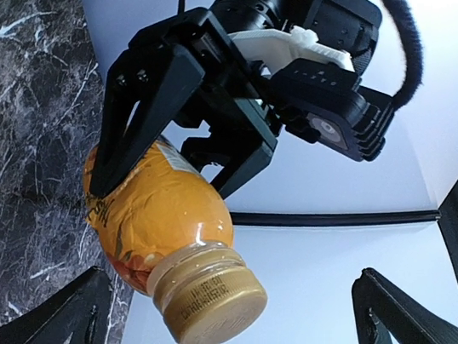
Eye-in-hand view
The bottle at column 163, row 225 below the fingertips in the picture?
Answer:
No
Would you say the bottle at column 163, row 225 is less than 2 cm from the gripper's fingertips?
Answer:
No
